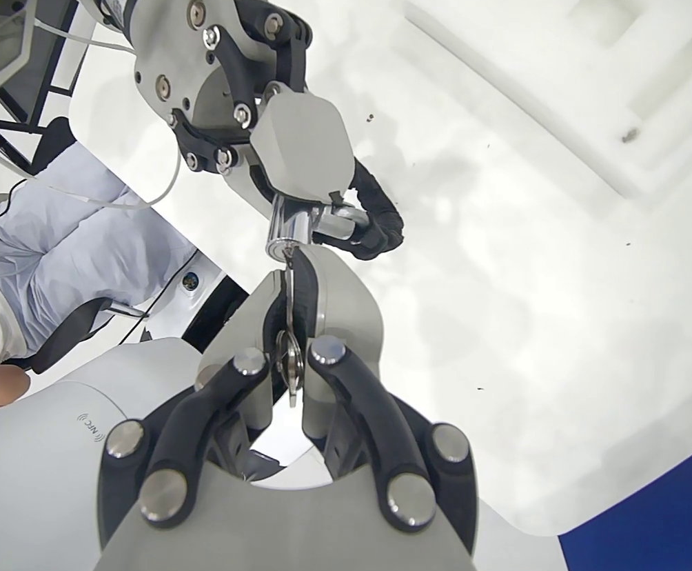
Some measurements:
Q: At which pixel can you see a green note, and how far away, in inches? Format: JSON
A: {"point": null, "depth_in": null}
Q: Based on this photo, what's the distance between point column 509, row 507 and point column 482, row 569, in inches? Format: JSON
A: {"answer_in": 42.6}
Q: What distance separates the white foam tray @ column 565, row 55 from point column 494, row 489, in inches? Format: JSON
A: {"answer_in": 20.3}
Q: Please determine how far apart point column 577, row 535 and point column 557, row 67 are. [inches] Format: JSON
A: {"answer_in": 23.7}
